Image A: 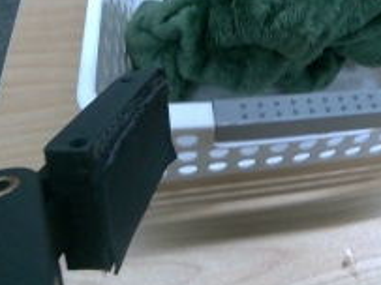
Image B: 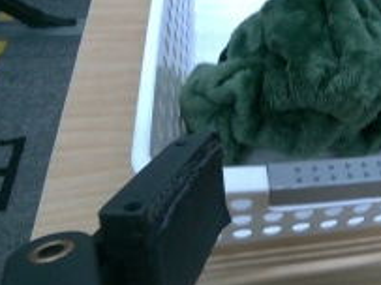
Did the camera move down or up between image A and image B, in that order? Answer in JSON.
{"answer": "up"}

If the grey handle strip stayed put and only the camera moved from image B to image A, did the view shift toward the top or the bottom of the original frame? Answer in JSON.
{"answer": "the bottom"}

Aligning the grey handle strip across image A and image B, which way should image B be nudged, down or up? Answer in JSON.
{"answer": "up"}

